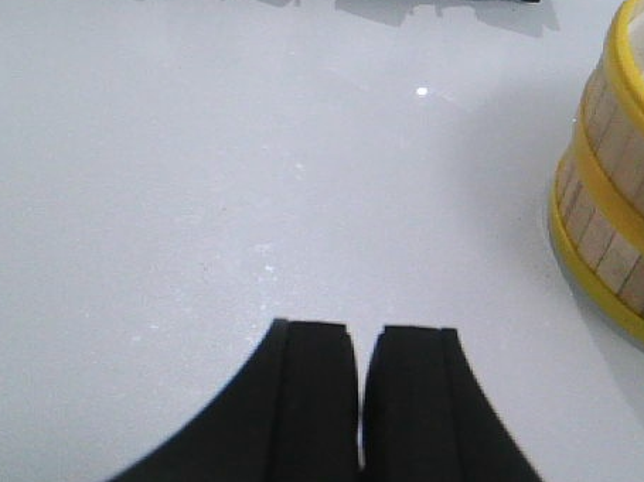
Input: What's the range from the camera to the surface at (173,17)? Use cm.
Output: Around 56.0 centimetres.
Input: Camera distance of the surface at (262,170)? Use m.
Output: I'd say 0.447 metres.
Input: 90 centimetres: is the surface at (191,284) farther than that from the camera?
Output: No
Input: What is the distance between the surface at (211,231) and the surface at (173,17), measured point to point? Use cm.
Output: approx 23.5 centimetres
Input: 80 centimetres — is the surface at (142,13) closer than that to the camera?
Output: Yes
